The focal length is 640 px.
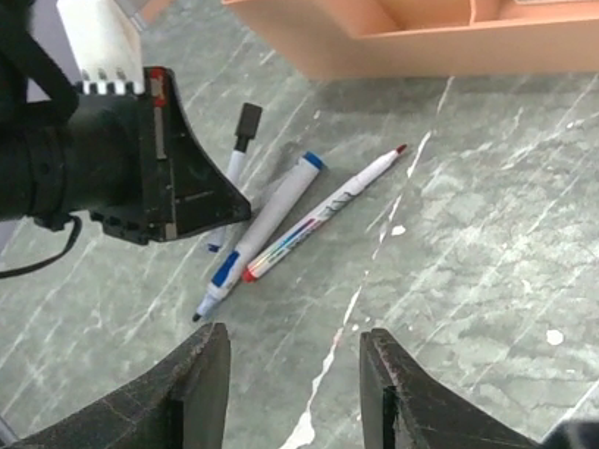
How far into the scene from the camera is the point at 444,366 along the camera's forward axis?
1.007 ft

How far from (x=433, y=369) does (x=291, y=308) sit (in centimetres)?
10.9

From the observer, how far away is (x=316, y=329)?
0.370 meters

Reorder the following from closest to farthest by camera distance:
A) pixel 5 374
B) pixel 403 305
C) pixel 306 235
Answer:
pixel 403 305
pixel 306 235
pixel 5 374

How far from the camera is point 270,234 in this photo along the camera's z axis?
1.406 feet

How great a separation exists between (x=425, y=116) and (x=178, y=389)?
0.313 meters

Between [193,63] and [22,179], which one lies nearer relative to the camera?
[22,179]

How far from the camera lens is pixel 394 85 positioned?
1.358 ft

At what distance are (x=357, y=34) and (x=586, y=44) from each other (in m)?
0.137

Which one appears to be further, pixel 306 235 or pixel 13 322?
pixel 13 322

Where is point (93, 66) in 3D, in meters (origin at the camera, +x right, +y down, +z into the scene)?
(-0.113, -0.086, 0.359)

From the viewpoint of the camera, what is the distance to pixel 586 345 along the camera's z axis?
0.875 feet

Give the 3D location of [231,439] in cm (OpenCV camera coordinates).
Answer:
(-4.1, 13.0, 37.8)

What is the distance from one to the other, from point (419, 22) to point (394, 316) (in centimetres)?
18.4

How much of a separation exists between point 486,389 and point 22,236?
22.58 inches

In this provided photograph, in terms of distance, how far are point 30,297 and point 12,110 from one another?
0.383m

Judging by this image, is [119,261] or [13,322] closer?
[119,261]

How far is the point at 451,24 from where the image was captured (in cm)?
38.6

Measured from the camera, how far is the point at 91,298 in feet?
1.808

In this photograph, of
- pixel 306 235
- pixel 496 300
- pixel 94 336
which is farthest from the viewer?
pixel 94 336

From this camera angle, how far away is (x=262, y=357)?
1.279ft

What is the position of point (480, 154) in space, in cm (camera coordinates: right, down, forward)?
(9.9, -3.8, 34.6)

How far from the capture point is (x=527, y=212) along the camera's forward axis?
0.313m
